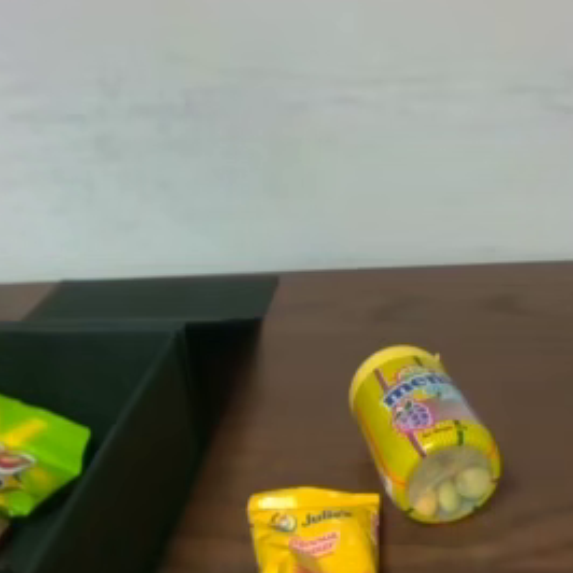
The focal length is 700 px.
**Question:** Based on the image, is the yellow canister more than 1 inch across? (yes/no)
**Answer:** yes

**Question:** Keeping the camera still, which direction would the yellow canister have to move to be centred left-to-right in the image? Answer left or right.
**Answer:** left

